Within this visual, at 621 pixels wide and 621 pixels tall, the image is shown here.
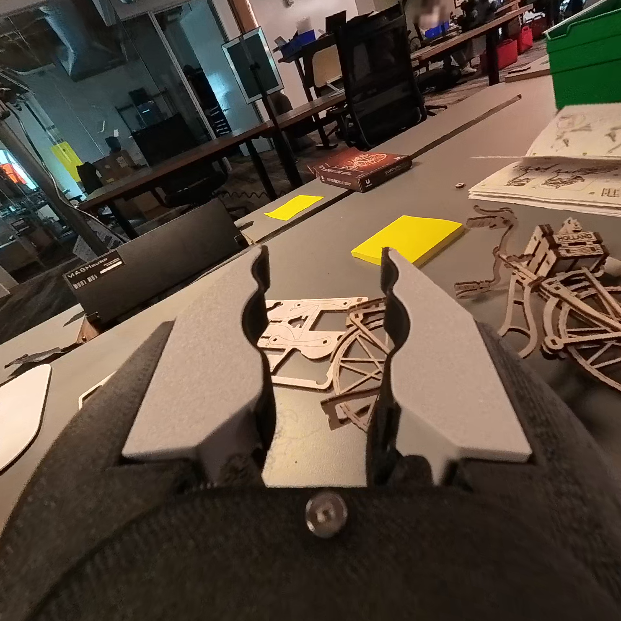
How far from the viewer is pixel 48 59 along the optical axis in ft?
15.031

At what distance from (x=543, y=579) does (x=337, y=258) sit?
1.047 ft

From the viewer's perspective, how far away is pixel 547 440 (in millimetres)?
64

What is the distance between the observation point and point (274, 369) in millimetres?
253

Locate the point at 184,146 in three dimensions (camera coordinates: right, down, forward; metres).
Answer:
(-1.080, -1.423, 2.864)

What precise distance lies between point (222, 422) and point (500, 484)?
2.03 inches

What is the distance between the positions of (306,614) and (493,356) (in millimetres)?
64

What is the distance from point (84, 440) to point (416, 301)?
0.084 m

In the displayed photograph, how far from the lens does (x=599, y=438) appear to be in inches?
5.47

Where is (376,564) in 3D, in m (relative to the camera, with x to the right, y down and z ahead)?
(0.009, 0.034, 0.048)

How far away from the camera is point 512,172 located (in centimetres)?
34.8

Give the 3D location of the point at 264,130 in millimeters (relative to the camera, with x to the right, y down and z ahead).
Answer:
(-296, -1189, 2134)

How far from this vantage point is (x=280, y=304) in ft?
1.048

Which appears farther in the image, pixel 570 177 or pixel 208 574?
pixel 570 177

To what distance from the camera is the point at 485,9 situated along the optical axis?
100.80 inches

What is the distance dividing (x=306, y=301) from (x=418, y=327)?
219 mm

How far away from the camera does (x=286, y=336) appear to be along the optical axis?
0.907 ft

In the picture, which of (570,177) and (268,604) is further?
(570,177)

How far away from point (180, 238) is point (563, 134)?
0.523m

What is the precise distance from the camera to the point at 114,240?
2105mm
